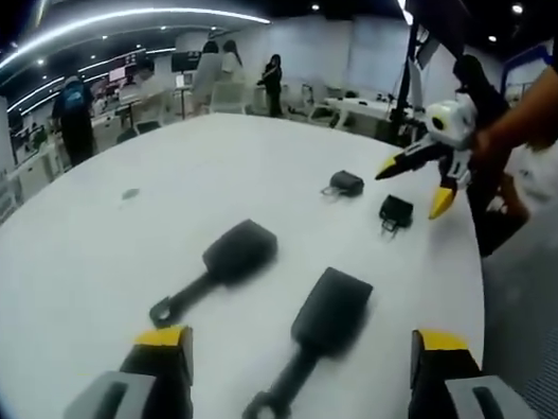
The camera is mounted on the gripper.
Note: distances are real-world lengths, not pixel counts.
point-to-point distance point <355, 151>–point <267, 102> - 417.6 cm
which farther point <355, 151> vs point <423, 367> - Point <355, 151>
point <267, 102> depth (from camera) - 421.6 cm
greater camera distance (point <358, 276>, point <173, 232>) - Point <173, 232>
